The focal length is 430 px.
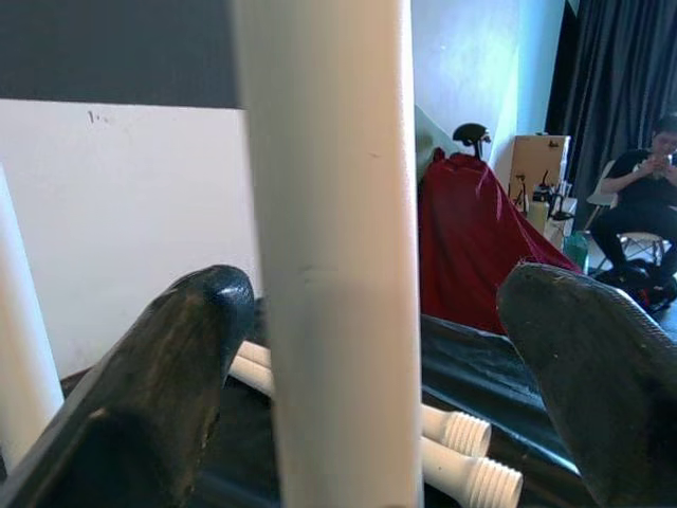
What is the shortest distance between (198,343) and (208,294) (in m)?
0.010

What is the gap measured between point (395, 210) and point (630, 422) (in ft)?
0.156

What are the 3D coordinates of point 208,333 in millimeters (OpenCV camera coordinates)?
(-24, 14, 75)

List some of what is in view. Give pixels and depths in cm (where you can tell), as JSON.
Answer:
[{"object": "leg", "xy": [327, 266], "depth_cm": 7.1}, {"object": "seated person", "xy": [645, 191]}]

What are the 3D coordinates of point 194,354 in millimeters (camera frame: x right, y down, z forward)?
(-25, 16, 70)

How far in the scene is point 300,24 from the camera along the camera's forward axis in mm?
68

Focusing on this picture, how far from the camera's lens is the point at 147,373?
0.200ft

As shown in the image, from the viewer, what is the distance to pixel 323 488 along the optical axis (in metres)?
0.086

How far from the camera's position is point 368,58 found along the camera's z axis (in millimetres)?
68

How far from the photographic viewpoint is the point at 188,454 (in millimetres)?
66

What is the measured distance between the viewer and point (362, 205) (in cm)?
7.2

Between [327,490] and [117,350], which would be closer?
[117,350]

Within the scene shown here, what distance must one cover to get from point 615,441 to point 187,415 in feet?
0.213

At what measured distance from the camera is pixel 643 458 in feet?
0.195

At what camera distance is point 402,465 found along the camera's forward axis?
0.084 metres
